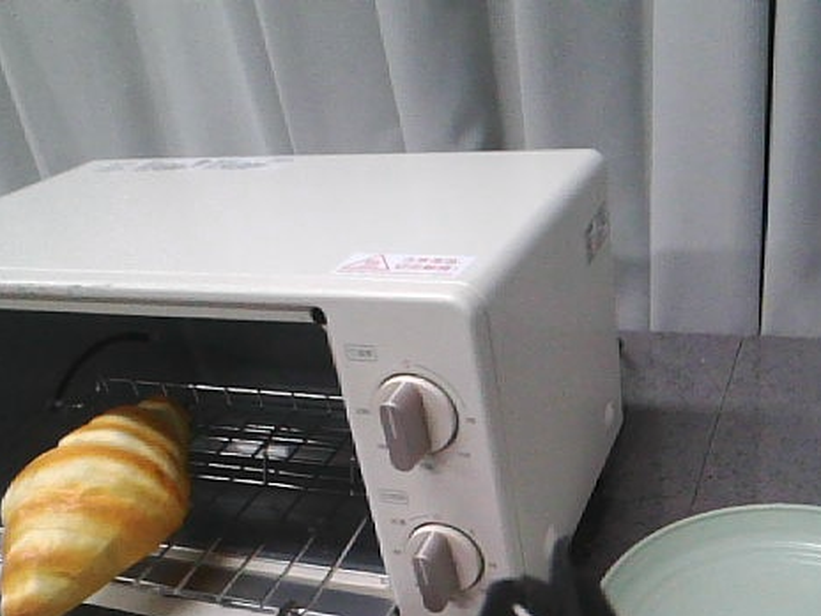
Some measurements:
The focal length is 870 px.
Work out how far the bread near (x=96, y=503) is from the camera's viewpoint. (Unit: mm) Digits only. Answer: 390
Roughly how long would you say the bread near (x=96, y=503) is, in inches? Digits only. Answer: 4.3
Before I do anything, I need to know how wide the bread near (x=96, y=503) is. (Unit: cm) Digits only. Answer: 6.6
